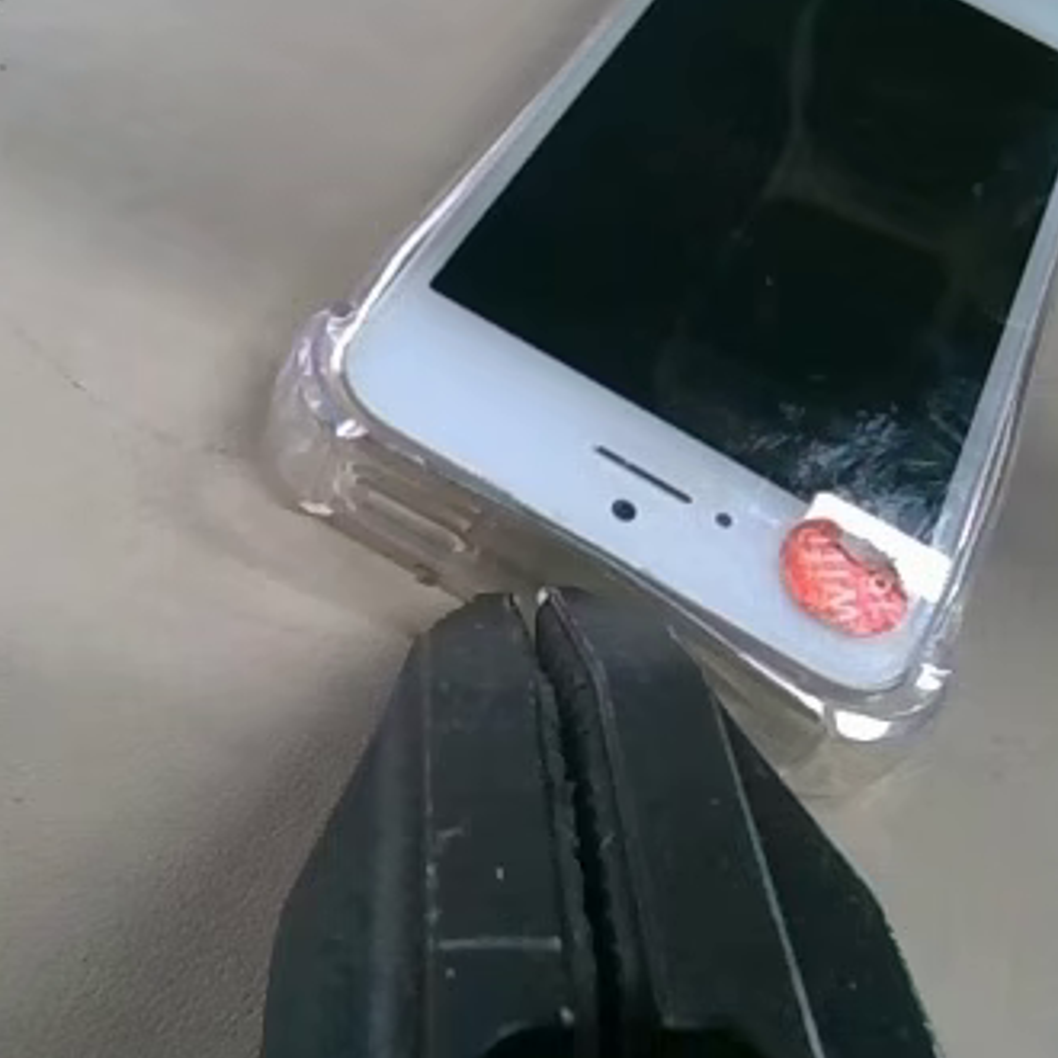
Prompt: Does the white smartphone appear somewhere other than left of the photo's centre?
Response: yes

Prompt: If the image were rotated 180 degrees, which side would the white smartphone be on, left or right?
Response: left

